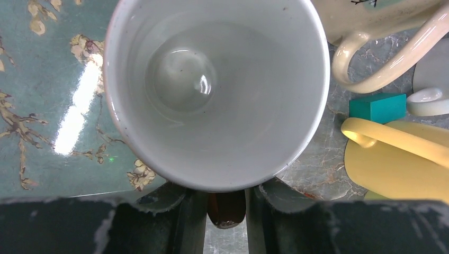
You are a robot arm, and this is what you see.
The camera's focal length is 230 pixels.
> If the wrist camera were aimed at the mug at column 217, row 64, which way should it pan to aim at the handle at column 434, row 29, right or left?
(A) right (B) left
(A)
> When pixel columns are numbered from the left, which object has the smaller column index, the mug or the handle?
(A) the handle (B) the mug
(B)
